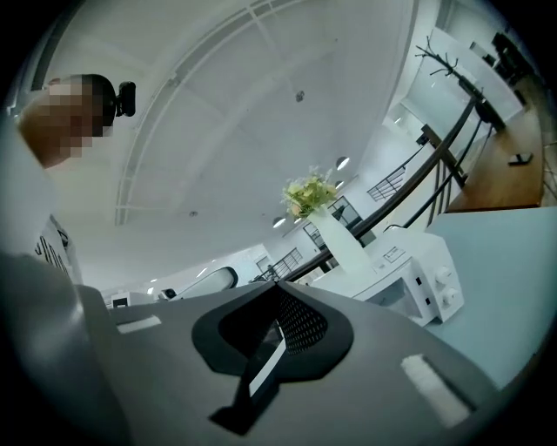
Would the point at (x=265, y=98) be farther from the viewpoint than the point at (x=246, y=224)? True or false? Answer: false
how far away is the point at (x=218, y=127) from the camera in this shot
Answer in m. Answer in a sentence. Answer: The point at (x=218, y=127) appears at a camera distance of 2.01 metres.
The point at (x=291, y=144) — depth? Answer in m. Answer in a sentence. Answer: The depth of the point at (x=291, y=144) is 3.35 metres.
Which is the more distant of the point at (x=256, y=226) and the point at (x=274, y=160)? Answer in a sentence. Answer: In terms of distance to the camera, between the point at (x=256, y=226) and the point at (x=274, y=160) the larger belongs to the point at (x=256, y=226).
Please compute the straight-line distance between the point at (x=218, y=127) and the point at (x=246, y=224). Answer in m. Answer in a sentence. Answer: From the point at (x=218, y=127) to the point at (x=246, y=224) it is 3.43 metres.
